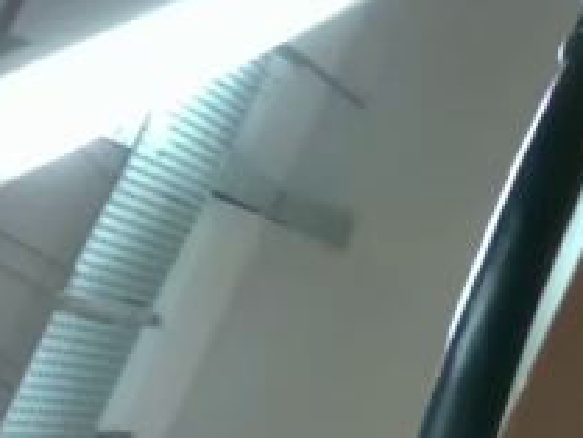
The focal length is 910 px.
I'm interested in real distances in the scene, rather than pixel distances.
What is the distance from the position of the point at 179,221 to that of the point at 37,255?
450 millimetres

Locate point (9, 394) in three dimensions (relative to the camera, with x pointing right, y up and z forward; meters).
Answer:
(-0.811, -0.515, 2.790)

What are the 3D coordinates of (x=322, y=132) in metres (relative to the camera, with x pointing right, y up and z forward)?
(0.114, 0.293, 3.083)

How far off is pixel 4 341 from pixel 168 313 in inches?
21.02

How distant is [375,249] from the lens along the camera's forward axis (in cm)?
285.9

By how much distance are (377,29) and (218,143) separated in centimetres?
66.2

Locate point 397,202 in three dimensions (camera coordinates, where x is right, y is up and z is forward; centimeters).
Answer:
(34.4, 5.3, 285.9)

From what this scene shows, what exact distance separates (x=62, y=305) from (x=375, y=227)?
0.967m

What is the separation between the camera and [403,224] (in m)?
2.825

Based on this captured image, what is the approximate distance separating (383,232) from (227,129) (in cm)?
61.5

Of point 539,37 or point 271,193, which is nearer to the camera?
point 539,37

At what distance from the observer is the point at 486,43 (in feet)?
9.248

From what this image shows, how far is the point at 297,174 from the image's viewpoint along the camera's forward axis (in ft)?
10.164

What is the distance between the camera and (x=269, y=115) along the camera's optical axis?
3071 mm

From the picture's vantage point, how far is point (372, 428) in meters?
2.690

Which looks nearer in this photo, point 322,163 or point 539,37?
point 539,37

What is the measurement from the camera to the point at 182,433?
3.070 meters

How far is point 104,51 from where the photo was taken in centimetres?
182.9

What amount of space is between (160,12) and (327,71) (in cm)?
128.3

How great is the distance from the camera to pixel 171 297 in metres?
3.131
